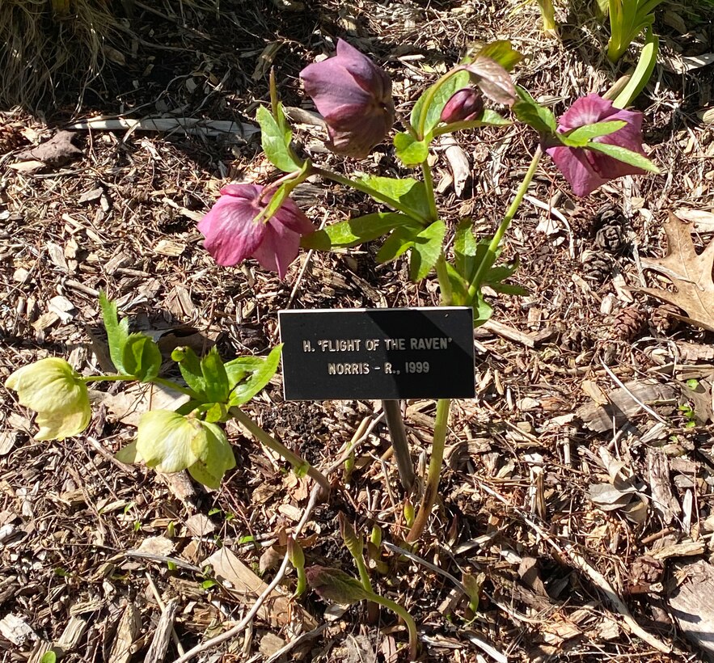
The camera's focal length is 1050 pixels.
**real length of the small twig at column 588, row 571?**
Looks like 0.152m.

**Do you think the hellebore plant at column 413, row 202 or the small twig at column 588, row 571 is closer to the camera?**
That's the hellebore plant.

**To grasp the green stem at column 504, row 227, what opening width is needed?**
My estimate is 0.004m.

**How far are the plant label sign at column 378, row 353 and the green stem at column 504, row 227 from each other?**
Somewhere around 0.087m.

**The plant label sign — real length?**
Estimated 0.094m.

